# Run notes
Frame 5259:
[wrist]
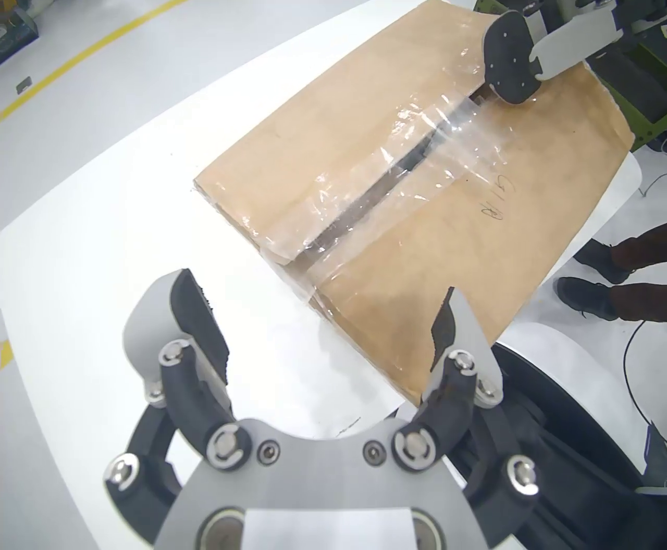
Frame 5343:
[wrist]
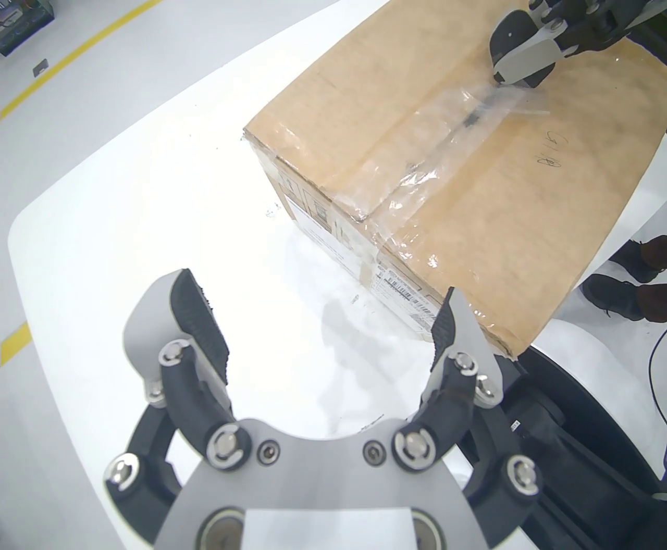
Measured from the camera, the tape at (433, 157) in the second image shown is 16.8 cm away.
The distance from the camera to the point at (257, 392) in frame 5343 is 30.8 cm.
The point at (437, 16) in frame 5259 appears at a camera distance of 22.1 cm.
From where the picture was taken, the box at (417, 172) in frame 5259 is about 18.6 cm away.
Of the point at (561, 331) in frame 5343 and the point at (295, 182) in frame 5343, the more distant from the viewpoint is the point at (561, 331) in frame 5343.
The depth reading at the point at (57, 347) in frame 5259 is 33.6 cm.
